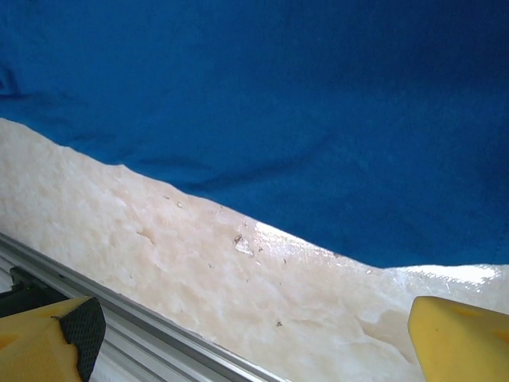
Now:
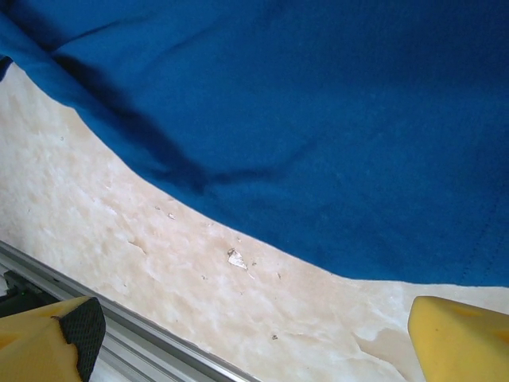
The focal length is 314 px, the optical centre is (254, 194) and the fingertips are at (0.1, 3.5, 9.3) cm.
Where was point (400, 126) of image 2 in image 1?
[421, 110]
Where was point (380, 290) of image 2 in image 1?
[383, 272]
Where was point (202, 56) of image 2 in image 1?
[222, 54]
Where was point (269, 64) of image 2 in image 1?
[288, 60]
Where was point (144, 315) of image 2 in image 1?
[149, 307]
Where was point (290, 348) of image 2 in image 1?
[294, 334]
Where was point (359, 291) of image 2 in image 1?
[363, 273]
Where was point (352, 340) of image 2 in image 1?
[356, 323]
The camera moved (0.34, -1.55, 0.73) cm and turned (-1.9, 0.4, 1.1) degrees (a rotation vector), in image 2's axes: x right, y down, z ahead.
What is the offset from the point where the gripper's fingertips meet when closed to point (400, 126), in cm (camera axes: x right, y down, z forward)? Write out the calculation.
Same point in image 1: (421, 110)
Lens distortion: small
Without the rotation = (421, 110) rotated by (1.9, -0.4, -1.1) degrees = (418, 96)
Shift in y = 96 - 126 = -30 px
Pixels from centre = 96 - 194 = -98 px
Depth = (focal length * move down - pixels from centre * move ahead) / shift = (314 * (-1.55) - (-98) * 0.73) / (-30) = (-486.7 - (-71.54)) / (-30) = -415.16 / (-30) = 13.8 cm
Right of the camera = (x - centre x) * depth / focal length = (400 - 254) * 13.8 / 314 = 6.4 cm
Down from the camera = (y - centre y) * depth / focal length = (126 - 194) * 13.8 / 314 = -3.0 cm
Offset = (right, down, depth) - fingertips = (6.4, -3.0, 13.8) - (0.1, 3.5, 9.3) = (6.3, -6.5, 4.5) cm
Between the fingers? no
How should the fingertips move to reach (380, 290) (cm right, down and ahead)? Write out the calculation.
Same point in image 1: (383, 272)
Lens distortion: small
Without the rotation = (383, 272) rotated by (1.9, -0.4, -1.1) degrees = (381, 258)
Shift in y = 258 - 290 = -32 px
Pixels from centre = 258 - 194 = 64 px
Depth = (focal length * move down - pixels from centre * move ahead) / shift = (314 * (-1.55) - 64 * 0.73) / (-32) = (-486.7 - 46.72) / (-32) = -533.42 / (-32) = 16.7 cm
Right of the camera = (x - centre x) * depth / focal length = (380 - 254) * 16.7 / 314 = 6.7 cm
Down from the camera = (y - centre y) * depth / focal length = (290 - 194) * 16.7 / 314 = 5.1 cm
Offset = (right, down, depth) - fingertips = (6.7, 5.1, 16.7) - (0.1, 3.5, 9.3) = (6.6, 1.6, 7.4) cm
Between the fingers? no
